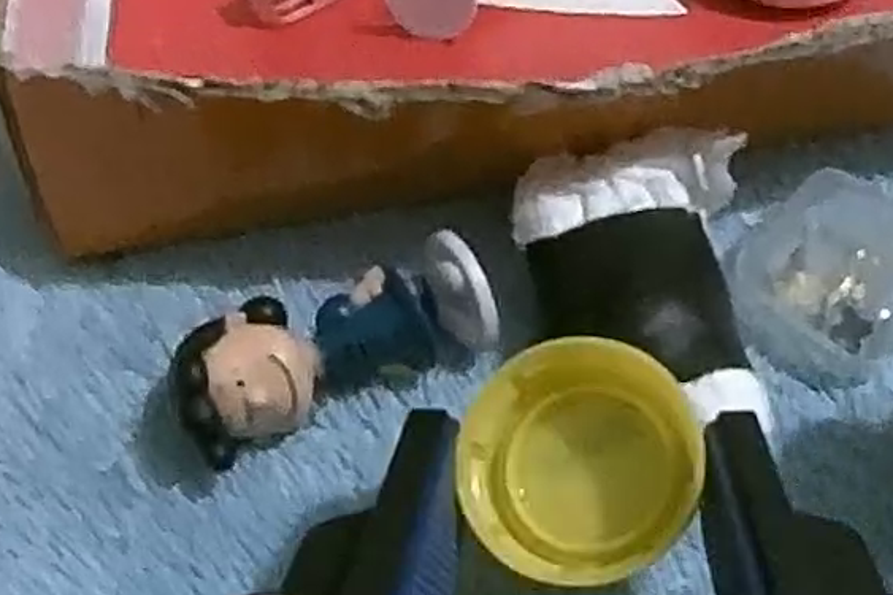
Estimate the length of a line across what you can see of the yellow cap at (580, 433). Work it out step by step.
True span ~ 3.1 cm
Opposite edges: (580, 337), (580, 589)
Span in the image = 589 - 337 = 252 px
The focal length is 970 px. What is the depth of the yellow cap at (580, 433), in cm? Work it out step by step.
Depth = focal length * true span / span in the image = 970 * 3.1 / 252 = 11.9 cm
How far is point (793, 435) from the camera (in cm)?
15.8
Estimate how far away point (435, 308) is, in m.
0.156
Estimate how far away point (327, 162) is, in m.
0.155
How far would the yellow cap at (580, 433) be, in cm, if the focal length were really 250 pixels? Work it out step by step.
Depth = focal length * true span / span in the image = 250 * 3.1 / 252 = 3.1 cm
